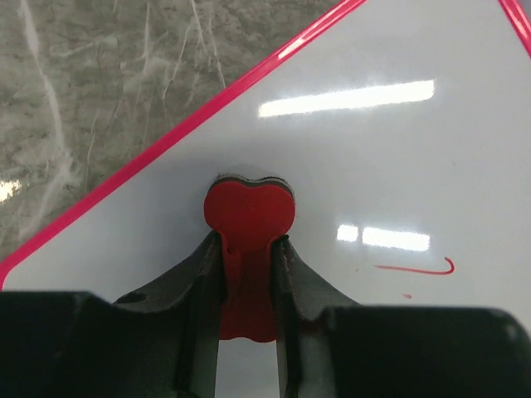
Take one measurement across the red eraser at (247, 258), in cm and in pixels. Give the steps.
Real size ≈ 6.7 cm
Endpoints: (246, 337), (249, 180)
Size in the image = √((249 - 246)² + (337 - 180)²) = 157 px
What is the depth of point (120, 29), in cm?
19.5
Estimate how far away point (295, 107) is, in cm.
14.8
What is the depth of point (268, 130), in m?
0.150
